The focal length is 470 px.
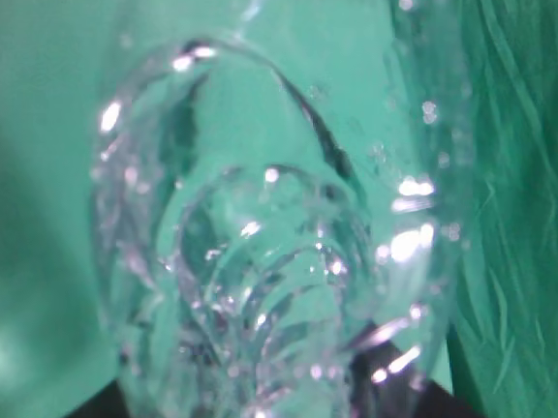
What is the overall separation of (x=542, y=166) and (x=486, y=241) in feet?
0.23

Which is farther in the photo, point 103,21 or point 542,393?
point 542,393

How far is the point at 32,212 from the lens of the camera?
0.17 metres

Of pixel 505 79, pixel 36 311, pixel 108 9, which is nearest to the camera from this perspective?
pixel 36 311

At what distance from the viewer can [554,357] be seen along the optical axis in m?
0.37

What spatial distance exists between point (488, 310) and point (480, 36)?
21.6 cm

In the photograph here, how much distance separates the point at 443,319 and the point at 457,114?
0.17 metres

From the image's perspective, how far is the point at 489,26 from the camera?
35.9cm

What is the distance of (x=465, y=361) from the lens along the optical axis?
1.341 feet

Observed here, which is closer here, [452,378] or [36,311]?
[36,311]

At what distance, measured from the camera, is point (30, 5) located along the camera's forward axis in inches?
6.93

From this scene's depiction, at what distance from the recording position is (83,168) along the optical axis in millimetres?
188

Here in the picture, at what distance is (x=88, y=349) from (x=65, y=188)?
0.06 meters

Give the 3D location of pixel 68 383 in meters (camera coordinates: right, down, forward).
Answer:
(-0.075, 0.062, 0.171)

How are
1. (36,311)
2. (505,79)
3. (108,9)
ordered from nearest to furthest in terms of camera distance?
(36,311), (108,9), (505,79)

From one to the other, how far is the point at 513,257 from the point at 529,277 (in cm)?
1.7

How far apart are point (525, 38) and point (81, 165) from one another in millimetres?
320

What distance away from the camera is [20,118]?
0.17m

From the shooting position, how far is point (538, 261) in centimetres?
36.4

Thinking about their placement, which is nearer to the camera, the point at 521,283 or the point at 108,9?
the point at 108,9

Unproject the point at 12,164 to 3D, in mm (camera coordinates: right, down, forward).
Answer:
(-94, -16, 166)

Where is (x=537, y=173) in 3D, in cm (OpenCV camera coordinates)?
(19.0, -2.6, 35.5)

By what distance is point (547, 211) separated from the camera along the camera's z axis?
13.97 inches
